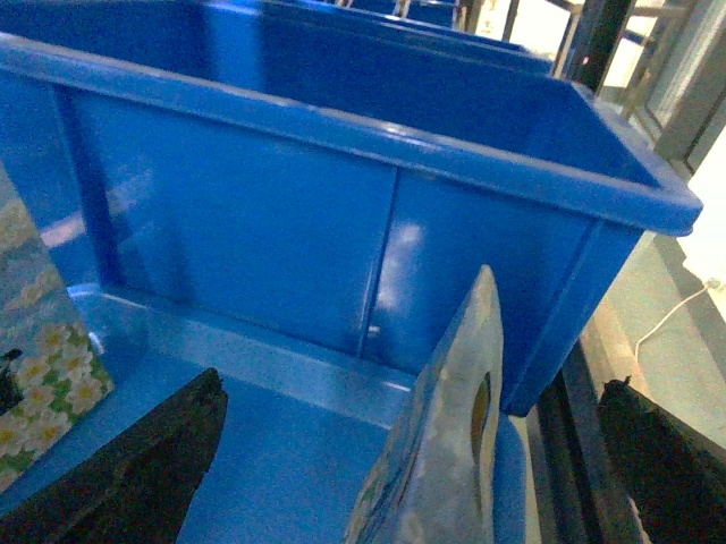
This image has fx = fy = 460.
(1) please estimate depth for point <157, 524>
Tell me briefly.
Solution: Close to 6.4cm.
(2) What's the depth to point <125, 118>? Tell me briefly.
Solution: That's 23.9cm.
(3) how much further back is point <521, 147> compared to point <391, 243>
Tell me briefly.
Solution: Approximately 28.1cm.
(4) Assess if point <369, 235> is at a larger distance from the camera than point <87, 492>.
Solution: yes
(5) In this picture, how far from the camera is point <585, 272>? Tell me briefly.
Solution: 22.6cm, roughly.
